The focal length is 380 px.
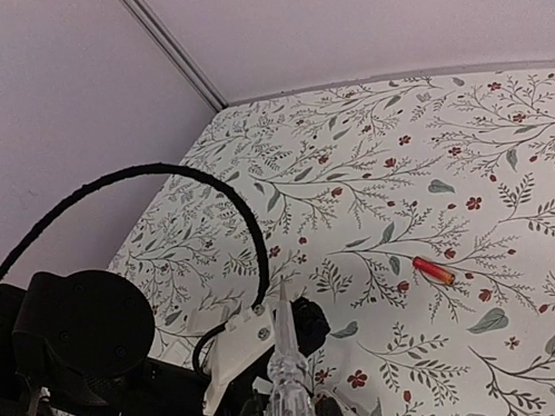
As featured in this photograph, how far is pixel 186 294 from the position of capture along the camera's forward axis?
1.635 feet

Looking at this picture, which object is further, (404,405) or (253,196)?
(253,196)

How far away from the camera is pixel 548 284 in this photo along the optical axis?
247 millimetres

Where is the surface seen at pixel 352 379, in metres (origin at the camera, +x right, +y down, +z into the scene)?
(0.063, 0.147, 0.298)

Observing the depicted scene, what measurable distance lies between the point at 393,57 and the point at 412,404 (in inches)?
19.48

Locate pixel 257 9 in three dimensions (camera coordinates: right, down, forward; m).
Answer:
(-0.036, -0.348, 0.605)

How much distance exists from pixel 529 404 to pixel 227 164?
0.57 meters

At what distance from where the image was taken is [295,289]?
0.40m

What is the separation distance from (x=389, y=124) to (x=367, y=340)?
0.971 ft

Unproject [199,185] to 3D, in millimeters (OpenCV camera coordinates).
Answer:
(-139, -41, 671)

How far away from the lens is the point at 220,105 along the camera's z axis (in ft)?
2.93

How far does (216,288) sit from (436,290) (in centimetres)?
27.3

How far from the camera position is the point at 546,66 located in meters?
0.39

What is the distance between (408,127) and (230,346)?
36.2 centimetres

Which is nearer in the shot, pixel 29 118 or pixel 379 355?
pixel 379 355

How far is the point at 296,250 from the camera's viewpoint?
1.426 feet

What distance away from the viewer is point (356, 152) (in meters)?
0.49

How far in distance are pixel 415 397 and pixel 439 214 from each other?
180 mm

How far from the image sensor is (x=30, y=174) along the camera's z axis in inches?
24.05

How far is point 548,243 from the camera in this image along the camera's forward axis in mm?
267

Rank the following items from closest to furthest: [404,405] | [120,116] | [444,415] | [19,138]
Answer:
[444,415] → [404,405] → [19,138] → [120,116]

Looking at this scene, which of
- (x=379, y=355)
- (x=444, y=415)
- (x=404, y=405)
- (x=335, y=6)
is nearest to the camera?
(x=444, y=415)
